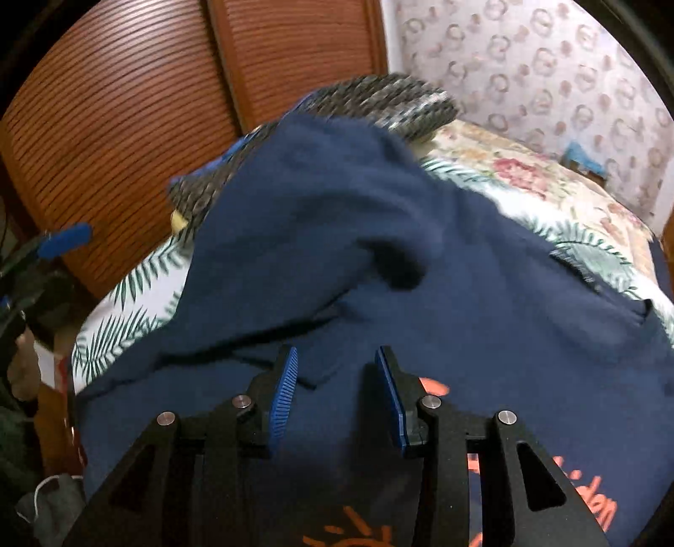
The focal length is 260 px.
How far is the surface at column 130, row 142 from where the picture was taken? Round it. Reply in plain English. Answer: I'd estimate 0.46 m.
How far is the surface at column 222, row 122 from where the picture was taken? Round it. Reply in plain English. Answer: I'd estimate 0.64 m.
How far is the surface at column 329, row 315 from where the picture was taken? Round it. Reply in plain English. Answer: I'd estimate 0.13 m.
